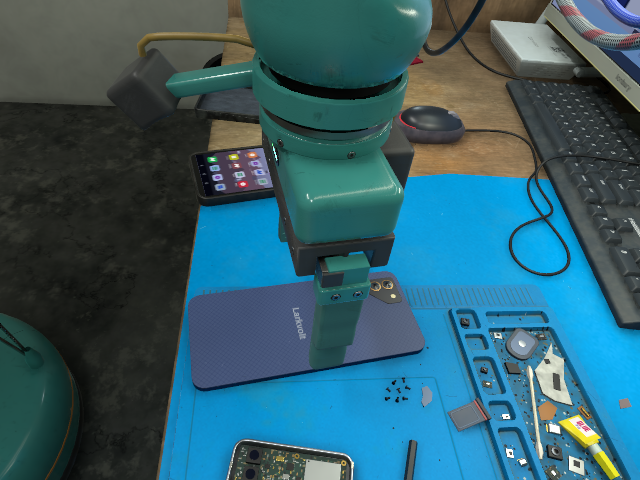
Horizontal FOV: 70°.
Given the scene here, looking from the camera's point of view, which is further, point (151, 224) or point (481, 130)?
point (151, 224)

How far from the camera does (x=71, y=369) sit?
1.12 metres

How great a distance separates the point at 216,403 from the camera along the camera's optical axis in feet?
1.01

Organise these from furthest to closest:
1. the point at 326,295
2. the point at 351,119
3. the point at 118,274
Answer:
the point at 118,274, the point at 326,295, the point at 351,119

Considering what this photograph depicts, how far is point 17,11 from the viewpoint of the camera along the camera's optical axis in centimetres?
167.4

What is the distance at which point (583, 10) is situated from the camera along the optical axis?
0.65 meters

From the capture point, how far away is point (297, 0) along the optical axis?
5.96 inches

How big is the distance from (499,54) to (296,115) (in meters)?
0.73

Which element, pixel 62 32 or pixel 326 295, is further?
pixel 62 32

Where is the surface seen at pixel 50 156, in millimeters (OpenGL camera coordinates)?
(-994, 308, -1686)

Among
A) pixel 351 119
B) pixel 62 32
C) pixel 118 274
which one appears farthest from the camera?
pixel 62 32

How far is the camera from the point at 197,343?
33.2cm

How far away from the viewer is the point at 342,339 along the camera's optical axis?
249 mm

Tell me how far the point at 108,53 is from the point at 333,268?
1.96 metres

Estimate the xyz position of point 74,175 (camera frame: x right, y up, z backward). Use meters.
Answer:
(-0.872, 0.229, -1.623)

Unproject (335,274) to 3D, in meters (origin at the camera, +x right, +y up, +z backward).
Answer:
(0.007, -0.016, -0.207)

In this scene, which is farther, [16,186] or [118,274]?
[16,186]

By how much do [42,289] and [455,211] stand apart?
4.010 feet

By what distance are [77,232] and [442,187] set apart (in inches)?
50.82

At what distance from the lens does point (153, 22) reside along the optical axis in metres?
1.74

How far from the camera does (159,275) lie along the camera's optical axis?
1343 millimetres

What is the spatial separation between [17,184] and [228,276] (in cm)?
153.1

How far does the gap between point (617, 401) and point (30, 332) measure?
105.6 centimetres
